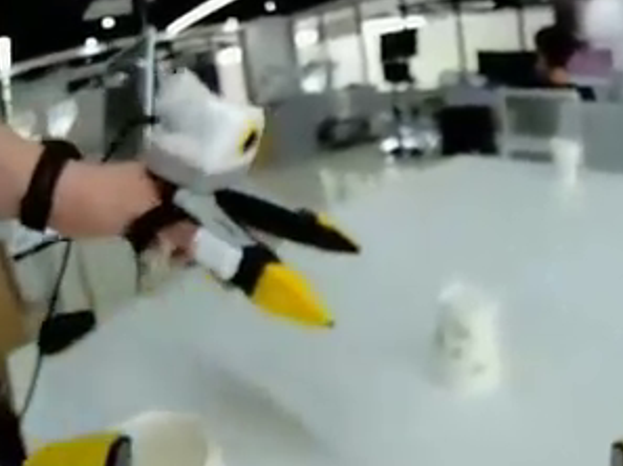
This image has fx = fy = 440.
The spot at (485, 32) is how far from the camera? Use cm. 492.6cm.
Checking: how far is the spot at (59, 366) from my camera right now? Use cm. 48.9cm.
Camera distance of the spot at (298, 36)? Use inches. 209.7in.
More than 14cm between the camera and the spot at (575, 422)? Yes.
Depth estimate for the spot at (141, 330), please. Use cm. 55.3cm.
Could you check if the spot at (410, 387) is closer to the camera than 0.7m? Yes.
